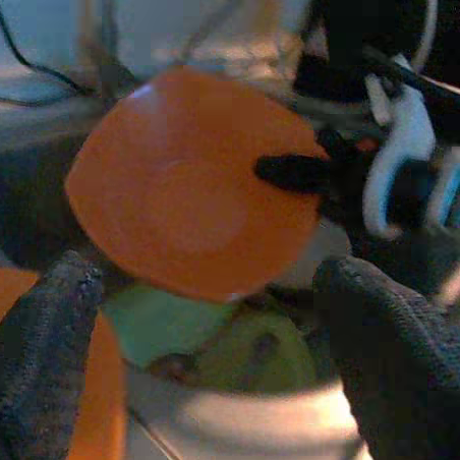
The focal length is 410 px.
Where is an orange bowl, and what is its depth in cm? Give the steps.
Location: (187, 193)
Endpoints: (101, 121), (300, 252)
Size in the image = √((300 − 101)² + (252 − 121)²) = 238 px
True size ≈ 17.5 cm
Distance = focal length × true size ÷ size in the image = 410 × 17.5 ÷ 238 = 30.1 cm
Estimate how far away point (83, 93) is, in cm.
50.1
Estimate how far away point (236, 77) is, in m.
0.679
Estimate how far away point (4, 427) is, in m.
0.058
